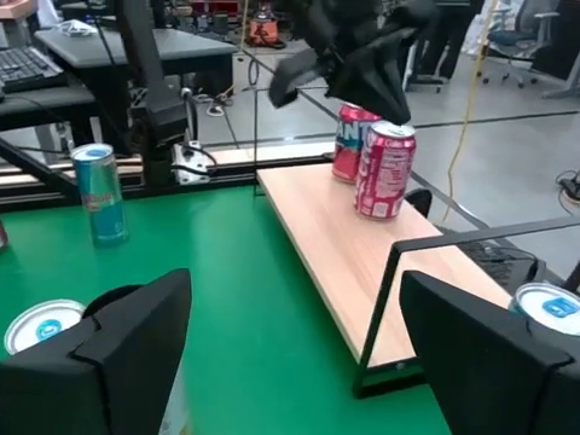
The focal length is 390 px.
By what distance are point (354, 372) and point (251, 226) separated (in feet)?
0.91

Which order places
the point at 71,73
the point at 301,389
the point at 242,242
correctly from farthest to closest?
the point at 71,73, the point at 242,242, the point at 301,389

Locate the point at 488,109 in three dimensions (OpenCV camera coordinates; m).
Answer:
(1.974, -1.079, 4.053)

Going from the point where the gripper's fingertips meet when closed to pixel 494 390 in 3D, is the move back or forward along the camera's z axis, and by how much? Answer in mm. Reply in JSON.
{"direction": "back", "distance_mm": 36}

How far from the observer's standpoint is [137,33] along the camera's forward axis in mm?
553

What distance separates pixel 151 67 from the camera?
579mm

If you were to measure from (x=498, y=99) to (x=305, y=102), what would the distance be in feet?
6.93

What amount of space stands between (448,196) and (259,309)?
2.31 metres

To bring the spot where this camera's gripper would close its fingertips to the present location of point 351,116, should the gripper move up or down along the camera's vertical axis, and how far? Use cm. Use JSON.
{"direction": "up", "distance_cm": 16.8}

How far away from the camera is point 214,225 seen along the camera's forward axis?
60.0 cm

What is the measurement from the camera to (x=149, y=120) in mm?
589

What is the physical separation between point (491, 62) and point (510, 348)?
6384 millimetres

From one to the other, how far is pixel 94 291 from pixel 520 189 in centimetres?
280.9

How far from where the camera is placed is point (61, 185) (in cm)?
60.3

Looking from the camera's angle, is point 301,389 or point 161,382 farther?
point 301,389

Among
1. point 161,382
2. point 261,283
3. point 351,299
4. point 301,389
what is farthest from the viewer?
point 261,283

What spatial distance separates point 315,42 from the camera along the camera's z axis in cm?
38.2

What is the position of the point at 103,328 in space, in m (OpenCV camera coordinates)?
(-0.033, 0.020, 0.067)

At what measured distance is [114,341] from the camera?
0.06 meters

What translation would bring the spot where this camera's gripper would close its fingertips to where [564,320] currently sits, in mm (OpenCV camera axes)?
(192, 54, 181)

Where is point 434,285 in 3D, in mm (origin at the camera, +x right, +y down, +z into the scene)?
(34, 16, 96)

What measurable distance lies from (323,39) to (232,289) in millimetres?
302

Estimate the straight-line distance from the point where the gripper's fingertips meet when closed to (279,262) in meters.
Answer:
0.43

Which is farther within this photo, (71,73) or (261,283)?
(71,73)

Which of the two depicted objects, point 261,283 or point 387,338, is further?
point 261,283

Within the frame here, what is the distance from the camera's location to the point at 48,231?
1.825ft

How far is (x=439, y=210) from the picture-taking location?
237.2cm
